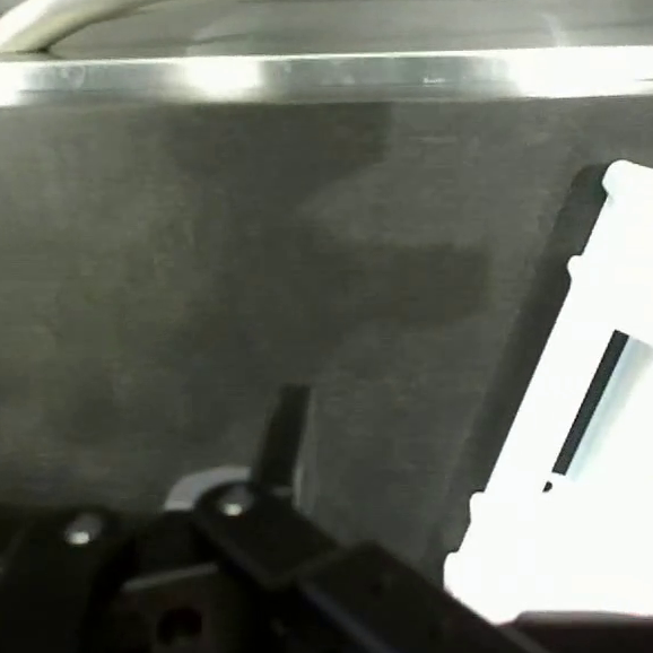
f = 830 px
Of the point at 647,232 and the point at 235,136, the point at 647,232 is higher.
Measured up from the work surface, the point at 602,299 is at 5.3 cm.
